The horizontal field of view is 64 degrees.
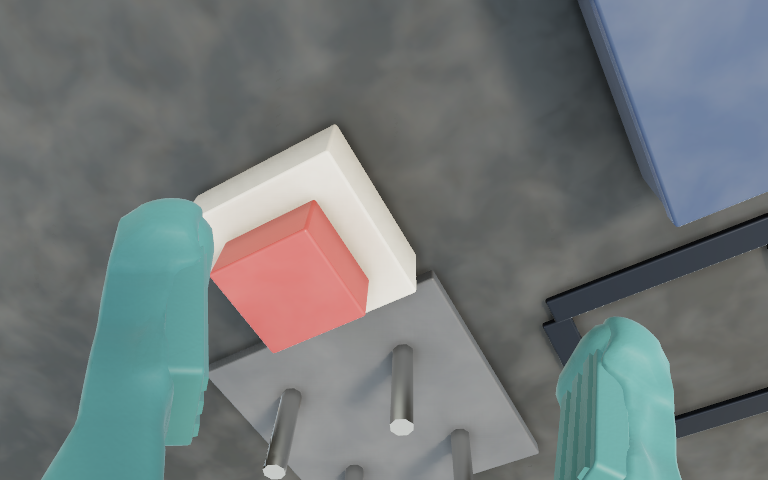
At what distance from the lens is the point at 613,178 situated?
1.286 feet

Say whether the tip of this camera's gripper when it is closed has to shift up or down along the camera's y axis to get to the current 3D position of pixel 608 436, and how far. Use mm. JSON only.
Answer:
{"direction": "down", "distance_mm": 18}

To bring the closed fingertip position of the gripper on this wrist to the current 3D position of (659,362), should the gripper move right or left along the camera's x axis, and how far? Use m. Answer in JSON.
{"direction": "right", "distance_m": 0.048}

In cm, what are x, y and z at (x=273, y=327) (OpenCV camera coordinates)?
(-6.5, 5.2, 36.1)

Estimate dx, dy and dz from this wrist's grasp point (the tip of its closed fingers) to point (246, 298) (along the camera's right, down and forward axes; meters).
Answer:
(-0.082, 0.021, 0.228)

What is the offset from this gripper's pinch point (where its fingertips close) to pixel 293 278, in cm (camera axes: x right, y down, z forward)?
(-5.3, 0.9, 22.0)

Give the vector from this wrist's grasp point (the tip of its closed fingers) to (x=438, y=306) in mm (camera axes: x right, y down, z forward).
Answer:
(36, 35, 313)

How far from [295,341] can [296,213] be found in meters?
0.08

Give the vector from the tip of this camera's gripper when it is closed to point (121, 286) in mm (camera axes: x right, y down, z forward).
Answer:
(-43, -5, -29)

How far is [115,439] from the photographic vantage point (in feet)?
0.23

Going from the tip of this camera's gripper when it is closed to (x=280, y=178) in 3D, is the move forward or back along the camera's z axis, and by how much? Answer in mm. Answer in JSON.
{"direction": "forward", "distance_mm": 229}

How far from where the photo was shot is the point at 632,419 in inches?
3.94

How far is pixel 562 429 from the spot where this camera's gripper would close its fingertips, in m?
0.04

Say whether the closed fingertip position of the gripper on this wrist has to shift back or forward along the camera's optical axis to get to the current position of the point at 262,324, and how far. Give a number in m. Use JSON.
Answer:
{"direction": "forward", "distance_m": 0.238}

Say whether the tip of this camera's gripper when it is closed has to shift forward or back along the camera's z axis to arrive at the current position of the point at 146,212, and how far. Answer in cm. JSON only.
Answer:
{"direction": "back", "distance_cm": 1.9}

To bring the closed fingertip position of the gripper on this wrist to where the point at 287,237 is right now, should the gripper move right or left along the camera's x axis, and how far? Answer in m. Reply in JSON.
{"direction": "left", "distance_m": 0.055}

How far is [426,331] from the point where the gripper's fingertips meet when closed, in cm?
33.0

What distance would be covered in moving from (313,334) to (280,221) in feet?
0.23

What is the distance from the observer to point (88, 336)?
1.569ft

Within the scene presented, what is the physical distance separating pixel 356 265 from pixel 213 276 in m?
0.09
